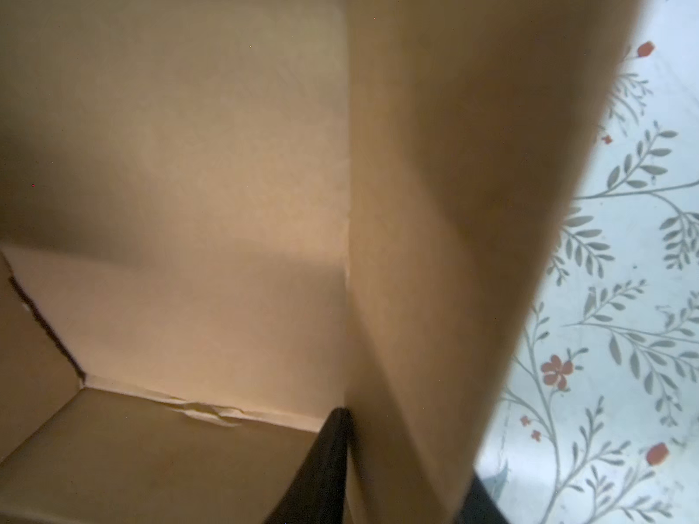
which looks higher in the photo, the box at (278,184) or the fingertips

The box at (278,184).

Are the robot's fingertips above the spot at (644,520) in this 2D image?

Yes.

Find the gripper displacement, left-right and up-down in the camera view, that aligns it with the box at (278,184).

2.9 centimetres left / 6.7 centimetres up.

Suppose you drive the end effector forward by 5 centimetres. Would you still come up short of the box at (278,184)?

No.

